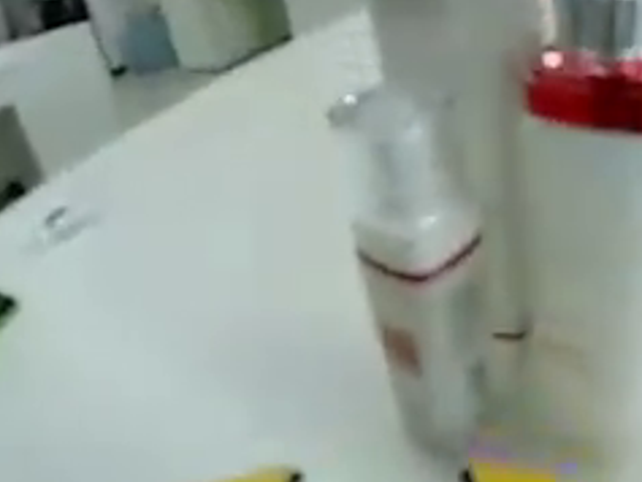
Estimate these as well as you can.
(1) Hey, how wide's the small bottle @ (415,226) in centimeters? Roughly is fine. Tell me briefly.
Solution: About 3cm, judging by the image.
(2) What's the distance to the small bottle @ (415,226) from the camera position in centimeters? Roughly is fine. Tell me briefly.
Solution: Estimated at 14cm.
